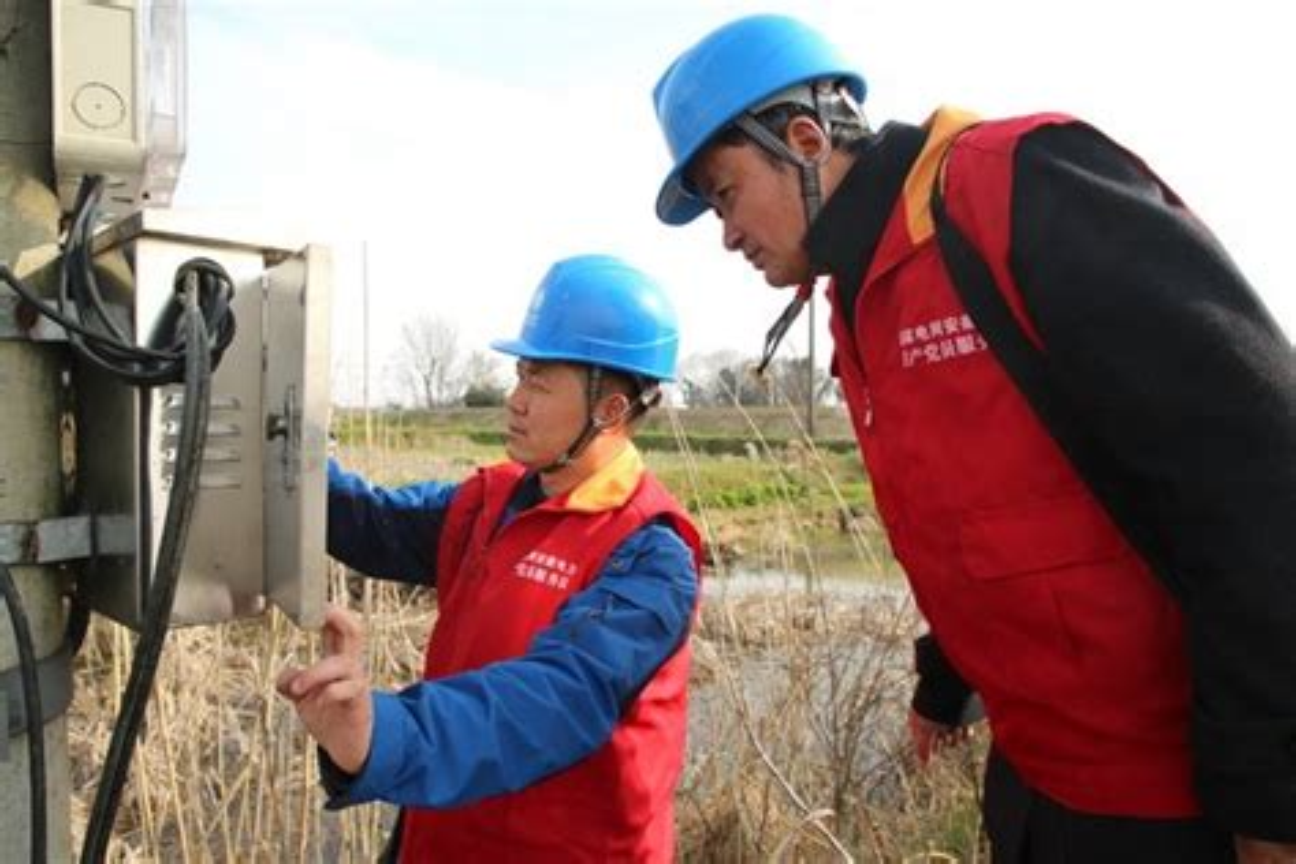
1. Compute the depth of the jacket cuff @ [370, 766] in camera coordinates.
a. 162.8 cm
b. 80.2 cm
a
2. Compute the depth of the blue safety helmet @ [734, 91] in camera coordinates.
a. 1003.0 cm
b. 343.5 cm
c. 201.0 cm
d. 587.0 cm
c
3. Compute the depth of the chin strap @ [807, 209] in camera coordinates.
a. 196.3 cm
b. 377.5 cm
a
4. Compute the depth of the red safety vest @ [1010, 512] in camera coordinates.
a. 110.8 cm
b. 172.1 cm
b
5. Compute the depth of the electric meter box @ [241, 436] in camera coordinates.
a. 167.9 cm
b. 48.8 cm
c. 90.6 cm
a
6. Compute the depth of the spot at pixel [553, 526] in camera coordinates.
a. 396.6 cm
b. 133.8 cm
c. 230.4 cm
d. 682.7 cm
c
